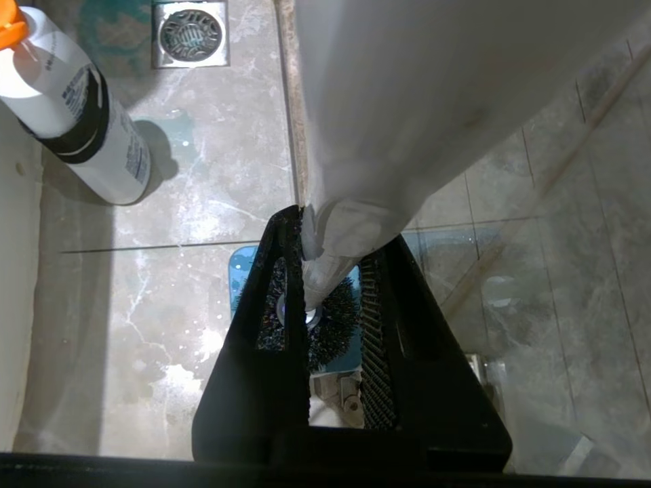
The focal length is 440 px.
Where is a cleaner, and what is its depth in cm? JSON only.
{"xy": [77, 128], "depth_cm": 36.3}
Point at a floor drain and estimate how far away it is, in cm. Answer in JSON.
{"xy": [190, 32], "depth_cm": 57.6}
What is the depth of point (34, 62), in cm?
30.1
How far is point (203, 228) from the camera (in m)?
0.517
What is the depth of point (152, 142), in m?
0.539
